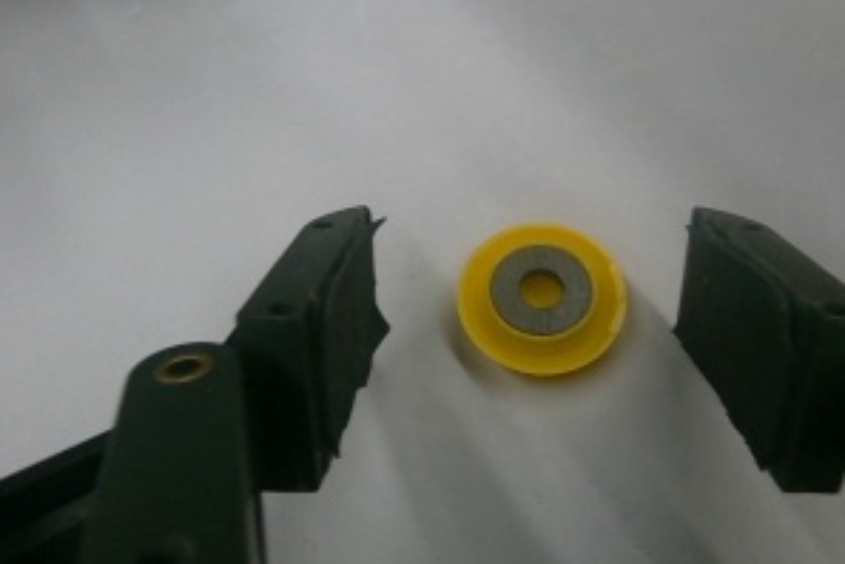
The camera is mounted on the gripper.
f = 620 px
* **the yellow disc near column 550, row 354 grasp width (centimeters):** 2.9
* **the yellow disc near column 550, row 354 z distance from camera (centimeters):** 10.3
